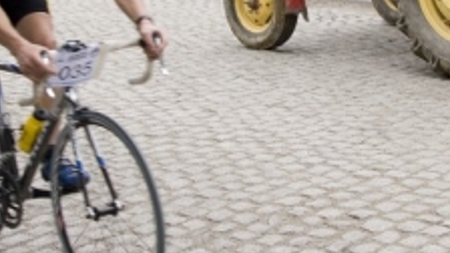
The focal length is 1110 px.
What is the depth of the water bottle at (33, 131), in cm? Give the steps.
Edge pixels: (41, 109), (20, 151)
Physical size ≈ 18.5 cm
Size in the image = √((41 - 20)² + (151 - 109)²) = 47 px
Distance = focal length · physical size / size in the image = 1110 · 18.5 / 47 = 436.9 cm
